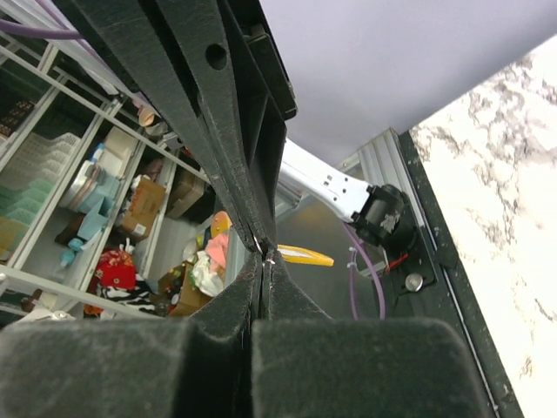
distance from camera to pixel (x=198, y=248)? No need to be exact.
2.6 metres

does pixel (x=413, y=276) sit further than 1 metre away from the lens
no

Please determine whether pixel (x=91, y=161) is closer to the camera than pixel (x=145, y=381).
no

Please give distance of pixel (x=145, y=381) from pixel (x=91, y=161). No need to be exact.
2.5 metres

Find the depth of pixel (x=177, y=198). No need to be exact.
2.8 metres

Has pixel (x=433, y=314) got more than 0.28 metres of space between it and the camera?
yes

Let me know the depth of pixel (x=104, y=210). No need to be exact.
2.1 metres

